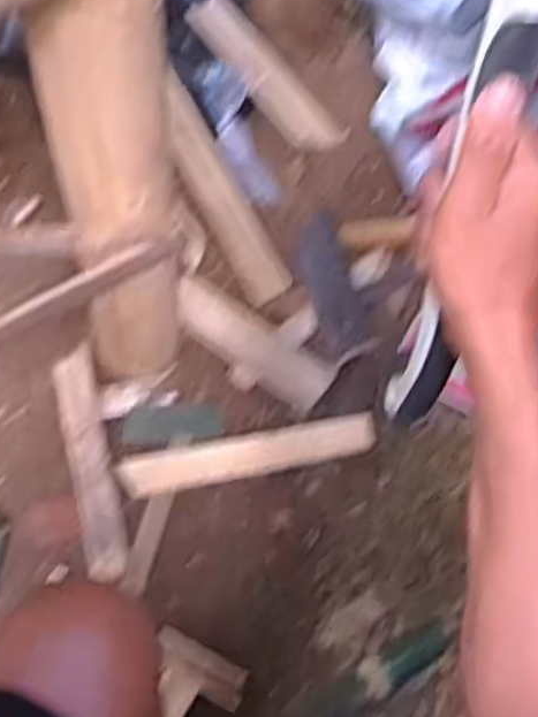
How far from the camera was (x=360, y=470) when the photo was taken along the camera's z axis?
89.3 centimetres

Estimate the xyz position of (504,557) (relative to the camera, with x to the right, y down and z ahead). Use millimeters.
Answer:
(112, 95, 398)

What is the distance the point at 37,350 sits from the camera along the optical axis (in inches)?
36.22

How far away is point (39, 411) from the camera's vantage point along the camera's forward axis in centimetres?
91.1

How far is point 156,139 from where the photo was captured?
572 millimetres

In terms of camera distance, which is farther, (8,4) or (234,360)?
(234,360)

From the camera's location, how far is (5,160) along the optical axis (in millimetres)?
999

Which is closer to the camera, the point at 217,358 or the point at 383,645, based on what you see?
the point at 383,645

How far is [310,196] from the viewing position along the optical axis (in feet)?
3.305

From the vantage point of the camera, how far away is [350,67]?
1080mm

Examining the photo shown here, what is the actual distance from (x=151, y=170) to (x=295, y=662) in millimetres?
511

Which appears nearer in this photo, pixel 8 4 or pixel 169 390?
pixel 8 4

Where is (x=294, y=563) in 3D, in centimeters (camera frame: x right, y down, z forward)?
(2.6, 21.4, 86.9)

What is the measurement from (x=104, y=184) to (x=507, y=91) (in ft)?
1.020

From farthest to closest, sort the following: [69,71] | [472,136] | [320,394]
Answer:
[320,394], [69,71], [472,136]

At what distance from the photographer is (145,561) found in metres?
0.860

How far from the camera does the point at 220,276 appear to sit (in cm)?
98.5

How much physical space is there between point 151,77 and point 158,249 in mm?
182

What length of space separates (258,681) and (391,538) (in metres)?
0.197

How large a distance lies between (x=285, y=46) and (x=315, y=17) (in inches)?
2.31

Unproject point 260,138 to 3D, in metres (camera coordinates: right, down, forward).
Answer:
(-0.011, -0.296, 1.124)

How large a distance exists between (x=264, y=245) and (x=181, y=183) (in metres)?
0.131

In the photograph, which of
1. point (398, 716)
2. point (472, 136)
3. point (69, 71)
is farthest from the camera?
point (398, 716)
